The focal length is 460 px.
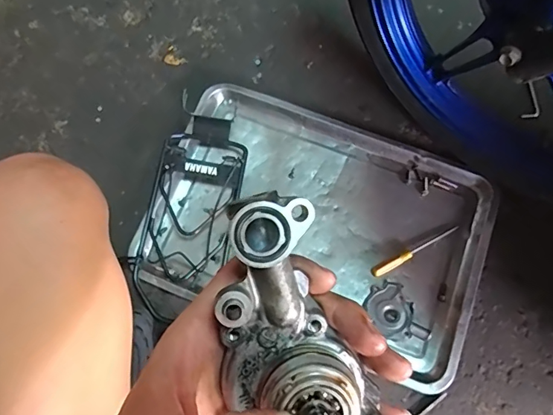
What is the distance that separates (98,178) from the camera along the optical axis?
736 millimetres

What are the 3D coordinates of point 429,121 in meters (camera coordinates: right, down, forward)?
(0.245, -0.138, 0.732)

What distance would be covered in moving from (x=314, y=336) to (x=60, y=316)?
18.6cm

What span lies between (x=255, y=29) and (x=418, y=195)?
0.406 m

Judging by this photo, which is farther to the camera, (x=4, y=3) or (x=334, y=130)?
(x=4, y=3)

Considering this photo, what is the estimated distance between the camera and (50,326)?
296mm

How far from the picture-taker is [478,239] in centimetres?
68.0

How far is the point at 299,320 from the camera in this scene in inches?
7.88

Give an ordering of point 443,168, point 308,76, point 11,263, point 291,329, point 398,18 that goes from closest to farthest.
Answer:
point 291,329, point 11,263, point 398,18, point 443,168, point 308,76

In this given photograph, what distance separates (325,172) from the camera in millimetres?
728

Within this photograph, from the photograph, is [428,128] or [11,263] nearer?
[11,263]

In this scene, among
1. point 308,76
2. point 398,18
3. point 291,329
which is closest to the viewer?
point 291,329

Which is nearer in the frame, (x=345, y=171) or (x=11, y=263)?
(x=11, y=263)

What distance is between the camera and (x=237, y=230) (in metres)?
0.183

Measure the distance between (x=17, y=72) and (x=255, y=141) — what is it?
45.4cm

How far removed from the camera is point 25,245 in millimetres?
284

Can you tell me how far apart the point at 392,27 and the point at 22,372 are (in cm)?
59.5

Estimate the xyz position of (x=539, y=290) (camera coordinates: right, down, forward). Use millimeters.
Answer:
(377, 119, 656)

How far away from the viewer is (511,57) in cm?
45.3

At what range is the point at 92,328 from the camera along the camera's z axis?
31.3cm

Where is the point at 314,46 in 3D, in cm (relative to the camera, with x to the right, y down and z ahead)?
(6.7, -28.0, 79.5)

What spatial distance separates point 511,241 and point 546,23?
32.4cm

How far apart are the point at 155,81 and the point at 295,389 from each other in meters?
0.710
